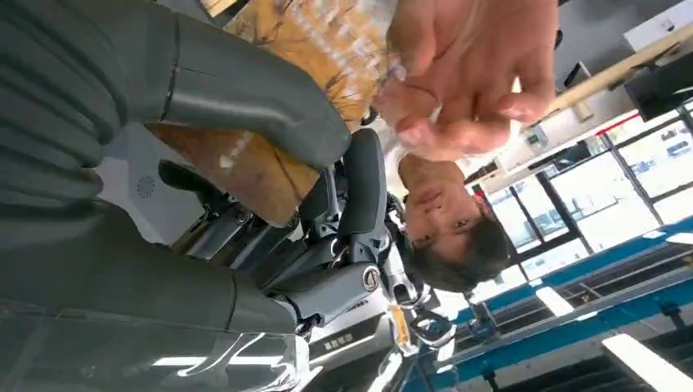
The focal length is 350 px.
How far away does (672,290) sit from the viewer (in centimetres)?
361.7

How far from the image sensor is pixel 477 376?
417.0 centimetres

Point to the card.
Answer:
(245, 167)

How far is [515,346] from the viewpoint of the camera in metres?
4.094

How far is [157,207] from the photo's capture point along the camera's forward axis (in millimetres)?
1375

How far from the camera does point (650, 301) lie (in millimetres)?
3669

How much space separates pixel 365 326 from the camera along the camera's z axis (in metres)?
7.642
